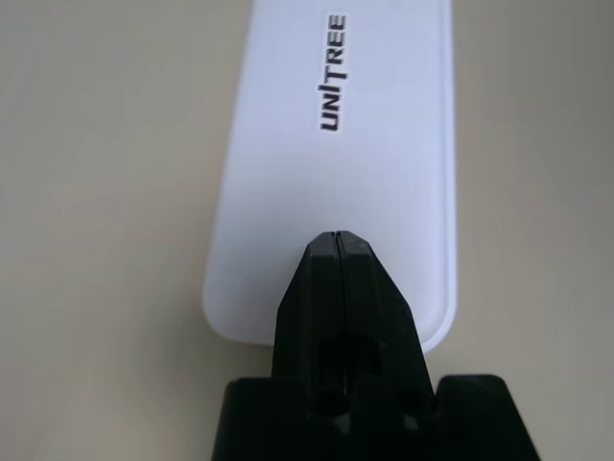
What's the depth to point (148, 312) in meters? ~0.156 meters
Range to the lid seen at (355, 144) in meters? ~0.168 meters
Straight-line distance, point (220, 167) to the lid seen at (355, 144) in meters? ~0.061 meters
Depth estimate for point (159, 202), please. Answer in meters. ~0.166 meters
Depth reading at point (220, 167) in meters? ~0.167 meters
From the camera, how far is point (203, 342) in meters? ~0.152 meters
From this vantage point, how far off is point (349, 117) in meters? ~0.171 meters
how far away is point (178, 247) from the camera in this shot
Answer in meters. ~0.160 meters
